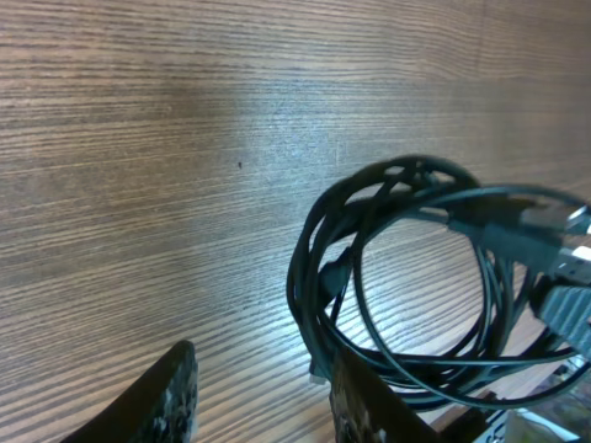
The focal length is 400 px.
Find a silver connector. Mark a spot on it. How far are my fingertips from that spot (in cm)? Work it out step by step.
Where the fingertips would meet: at (265, 364), depth ~ 9.5 cm
Silver connector: at (579, 265), depth ~ 14.0 cm
Forward = object depth - fingertip depth = 14.0 - 9.5 = 4.5 cm
Right of the fingertips ~ 11.1 cm
Down from the fingertips ~ -1.9 cm
Total distance = sqrt(forward**2 + right**2 + down**2) = sqrt(4.5**2 + 11.1**2 + (-1.9)**2) = 12.1 cm
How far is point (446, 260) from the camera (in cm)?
34.8
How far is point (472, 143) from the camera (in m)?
0.333
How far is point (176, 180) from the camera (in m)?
0.197
